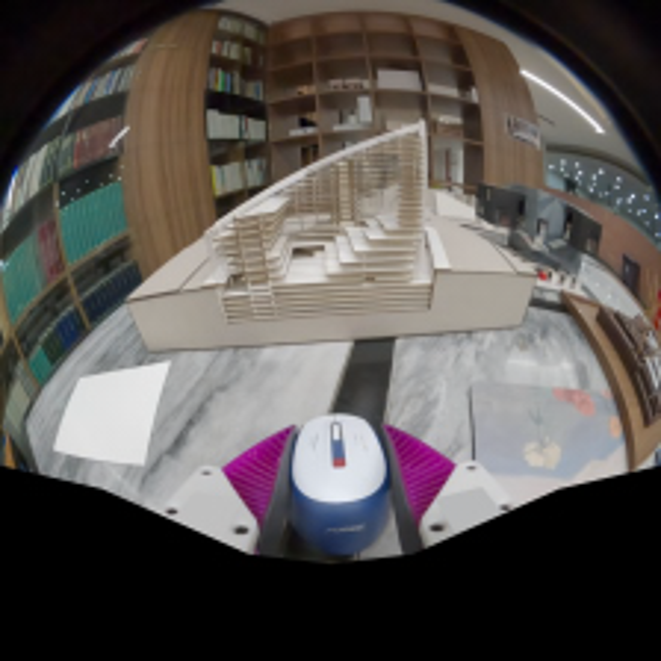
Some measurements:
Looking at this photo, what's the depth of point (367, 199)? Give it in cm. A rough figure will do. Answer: approximately 34cm
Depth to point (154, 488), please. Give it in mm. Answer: approximately 147mm
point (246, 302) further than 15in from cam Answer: no
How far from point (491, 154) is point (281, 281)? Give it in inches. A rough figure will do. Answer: approximately 107in
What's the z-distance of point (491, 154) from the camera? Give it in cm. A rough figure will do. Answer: approximately 168cm
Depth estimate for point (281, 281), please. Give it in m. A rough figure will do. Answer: approximately 0.26m
